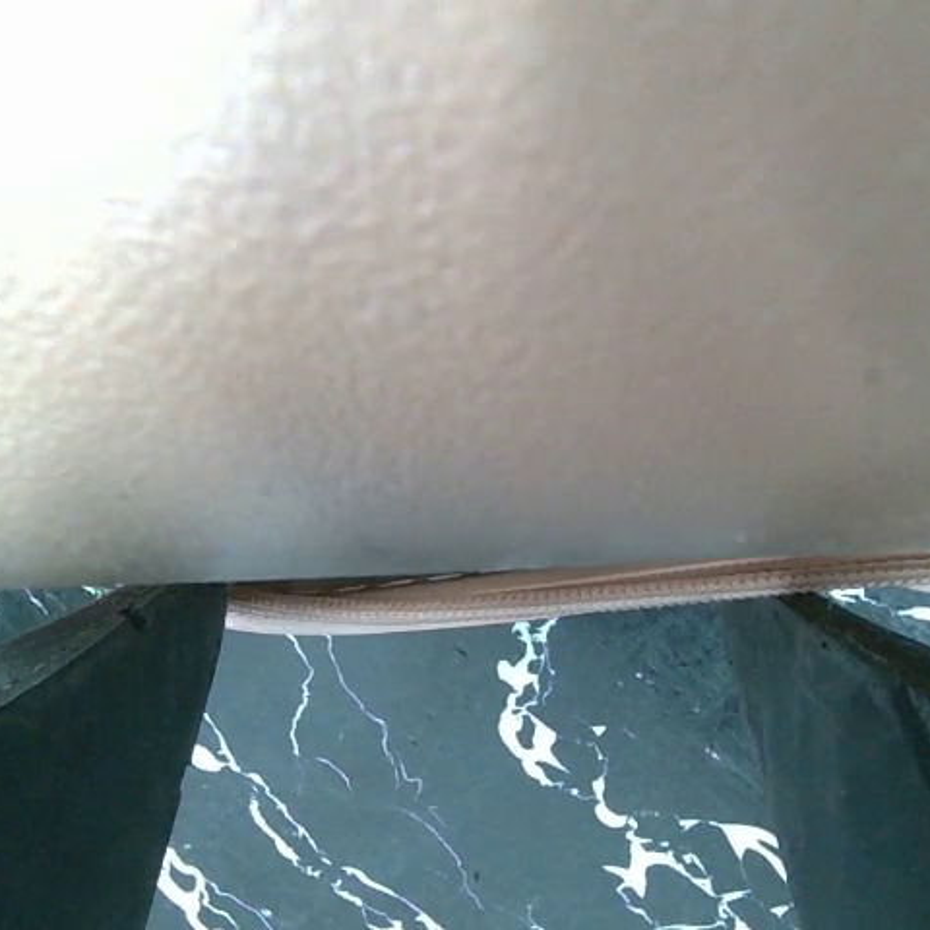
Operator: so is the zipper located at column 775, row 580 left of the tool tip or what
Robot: no
